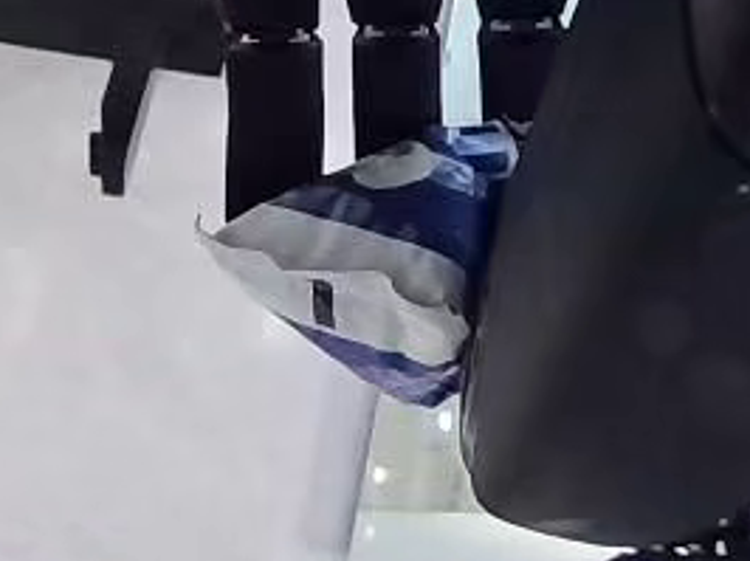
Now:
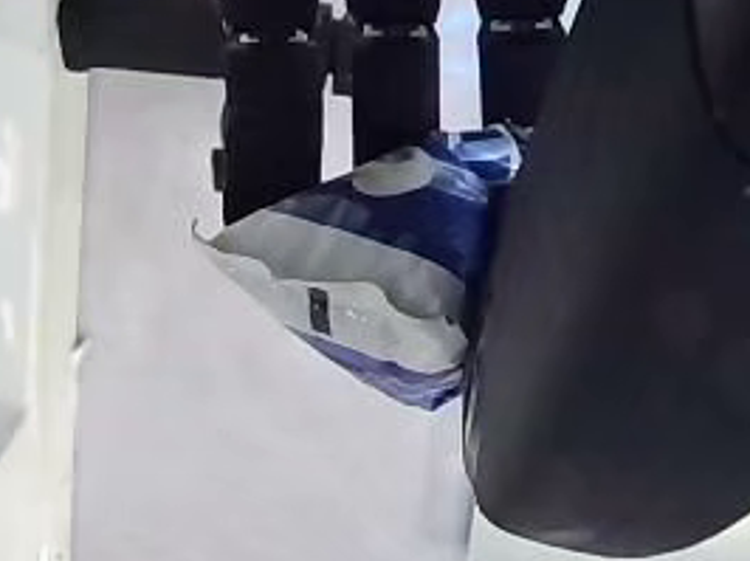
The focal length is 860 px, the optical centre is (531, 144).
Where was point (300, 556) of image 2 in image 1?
[171, 559]
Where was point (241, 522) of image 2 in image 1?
[110, 523]
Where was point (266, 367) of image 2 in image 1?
[146, 363]
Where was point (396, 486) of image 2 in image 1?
[277, 489]
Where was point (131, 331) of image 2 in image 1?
[2, 318]
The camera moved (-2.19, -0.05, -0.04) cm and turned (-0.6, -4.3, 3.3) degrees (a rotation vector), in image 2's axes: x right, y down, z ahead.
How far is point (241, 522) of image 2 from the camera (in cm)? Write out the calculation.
Same point in image 1: (110, 523)
Lens distortion: small
Corrected for the turn = (110, 523) rotated by (0.6, 4.3, -3.3) degrees = (210, 521)
Parallax in x = 210 - 241 = -31 px
Pixels from centre = 210 - 531 = -321 px
Depth = (focal length * move right - pixels from centre * move ahead) / parallax = (860 * (-2.19) - (-321) * (-0.04)) / (-31) = (-1883.4 - 12.84) / (-31) = -1896.24 / (-31) = 61.2 cm
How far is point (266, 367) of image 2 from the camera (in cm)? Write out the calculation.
Same point in image 1: (146, 363)
Lens distortion: small
Corrected for the turn = (146, 363) rotated by (0.6, 4.3, -3.3) degrees = (234, 366)
Parallax in x = 234 - 266 = -32 px
Pixels from centre = 234 - 531 = -297 px
Depth = (focal length * move right - pixels from centre * move ahead) / parallax = (860 * (-2.19) - (-297) * (-0.04)) / (-32) = (-1883.4 - 11.88) / (-32) = -1895.28 / (-32) = 59.2 cm
